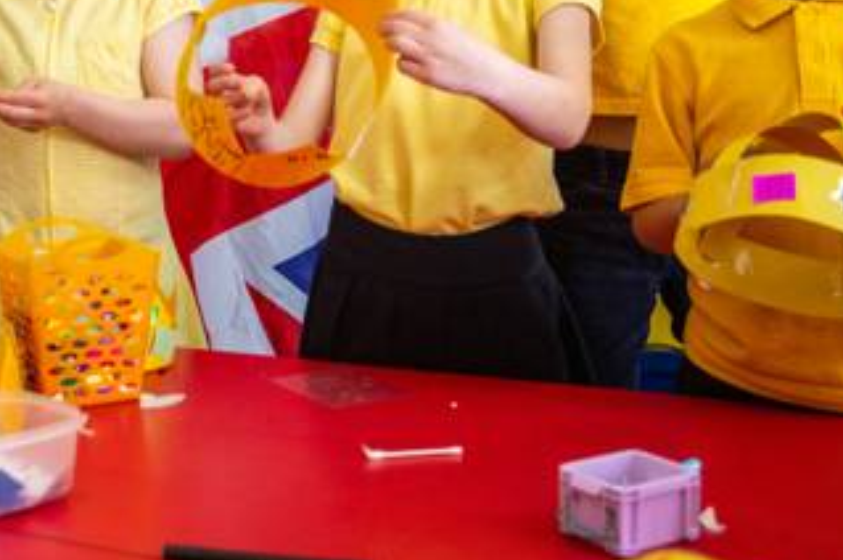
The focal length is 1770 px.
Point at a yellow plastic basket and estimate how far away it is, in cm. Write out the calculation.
Position in the image: (77, 307)
Endpoints: (46, 217), (114, 400)
Size in pixels = sqrt((114 - 46)**2 + (400 - 217)**2) = 195 px
Actual size ~ 16.8 cm
Depth = focal length * actual size / size in pixels = 1770 * 16.8 / 195 = 152.5 cm
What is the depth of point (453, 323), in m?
1.715
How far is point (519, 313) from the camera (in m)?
1.712
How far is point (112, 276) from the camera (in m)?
1.549
